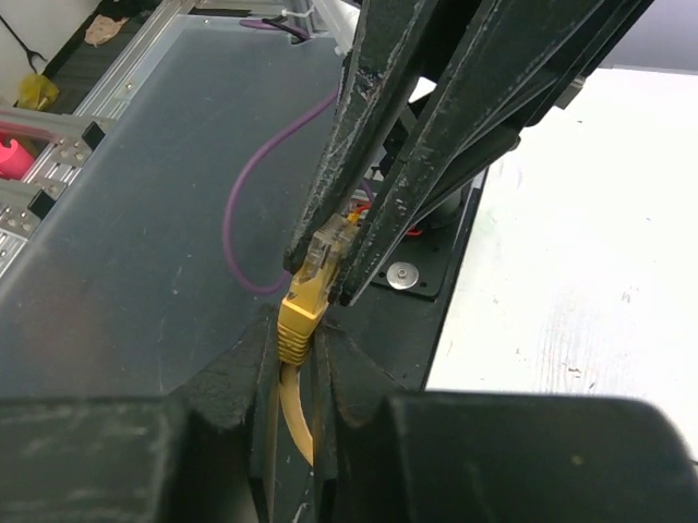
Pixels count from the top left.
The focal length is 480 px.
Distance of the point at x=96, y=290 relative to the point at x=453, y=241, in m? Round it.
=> 0.39
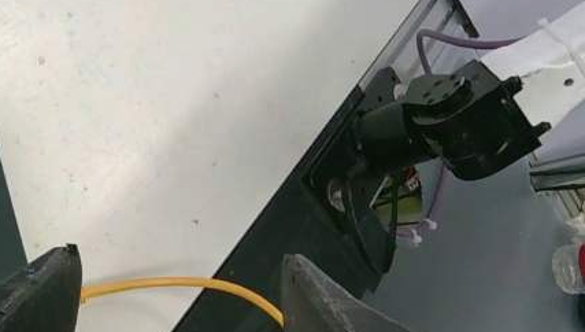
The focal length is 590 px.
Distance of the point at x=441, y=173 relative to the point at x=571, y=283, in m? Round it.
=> 0.27
